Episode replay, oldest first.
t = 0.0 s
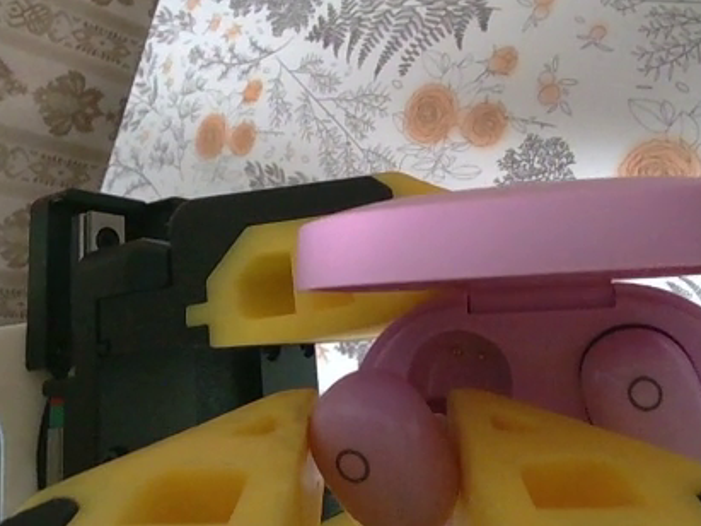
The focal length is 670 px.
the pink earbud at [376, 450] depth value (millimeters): 77
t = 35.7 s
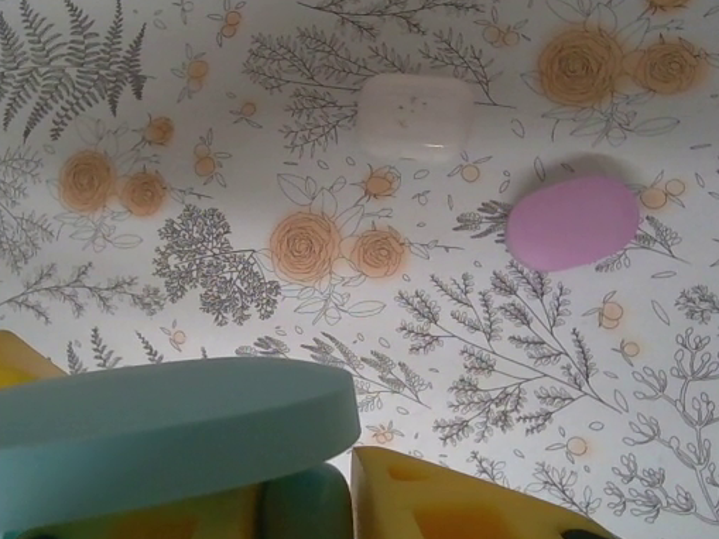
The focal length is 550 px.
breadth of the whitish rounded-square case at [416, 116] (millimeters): 58
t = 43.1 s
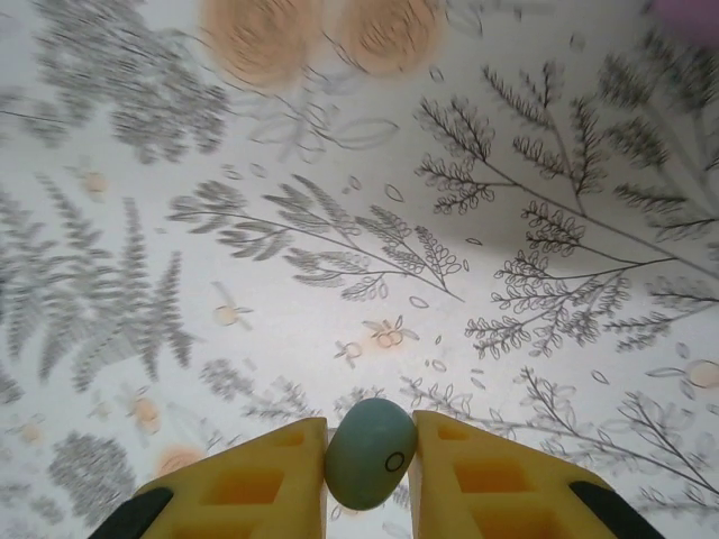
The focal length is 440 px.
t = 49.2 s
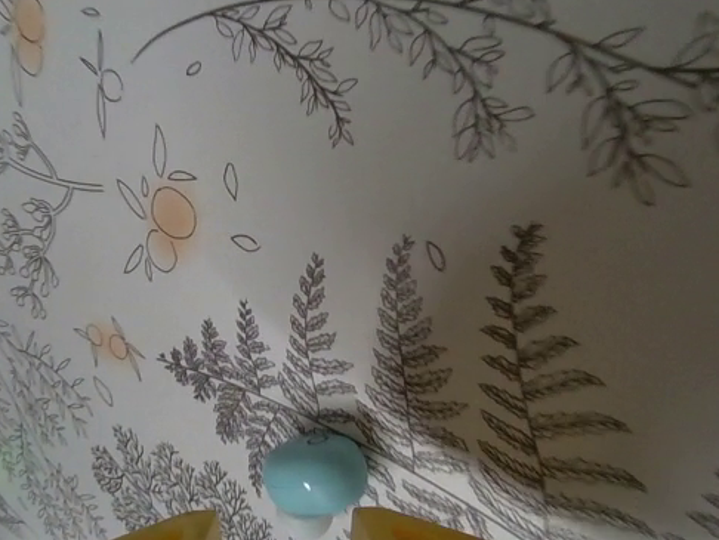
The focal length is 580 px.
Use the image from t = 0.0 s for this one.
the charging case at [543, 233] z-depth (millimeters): 63
